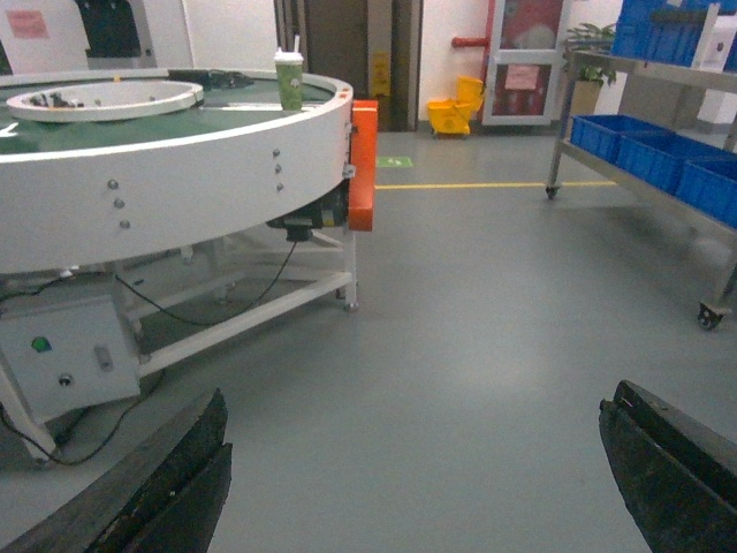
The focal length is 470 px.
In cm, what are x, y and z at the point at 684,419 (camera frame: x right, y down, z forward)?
(5.7, 2.5, 8.6)

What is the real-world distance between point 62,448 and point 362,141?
129.4 centimetres

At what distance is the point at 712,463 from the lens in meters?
0.073

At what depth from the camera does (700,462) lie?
0.078m

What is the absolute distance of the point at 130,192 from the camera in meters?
0.982

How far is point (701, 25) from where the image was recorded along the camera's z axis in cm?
195.2

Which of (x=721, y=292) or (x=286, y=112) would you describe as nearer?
(x=286, y=112)

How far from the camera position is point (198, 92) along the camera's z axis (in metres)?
1.655

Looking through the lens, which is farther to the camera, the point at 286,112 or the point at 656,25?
the point at 656,25

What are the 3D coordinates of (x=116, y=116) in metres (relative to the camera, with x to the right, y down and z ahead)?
(-0.781, -0.512, 1.380)

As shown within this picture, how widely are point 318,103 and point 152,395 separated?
3.762 ft

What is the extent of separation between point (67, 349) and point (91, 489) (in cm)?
129.3

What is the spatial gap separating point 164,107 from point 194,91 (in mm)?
193

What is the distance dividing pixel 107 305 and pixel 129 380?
0.777 feet

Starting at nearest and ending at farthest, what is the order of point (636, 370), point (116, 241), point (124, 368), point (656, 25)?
point (116, 241), point (124, 368), point (636, 370), point (656, 25)

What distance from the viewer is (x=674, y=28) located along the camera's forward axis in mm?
2115

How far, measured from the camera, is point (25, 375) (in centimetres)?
112.7

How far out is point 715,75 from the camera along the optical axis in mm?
1754

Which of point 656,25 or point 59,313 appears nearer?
point 59,313

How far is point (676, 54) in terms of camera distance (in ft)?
6.922

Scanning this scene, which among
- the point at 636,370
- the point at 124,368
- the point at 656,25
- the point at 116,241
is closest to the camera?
the point at 116,241

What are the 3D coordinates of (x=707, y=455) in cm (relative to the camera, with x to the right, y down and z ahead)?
(5.2, 2.7, 7.4)

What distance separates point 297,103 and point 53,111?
0.703 m
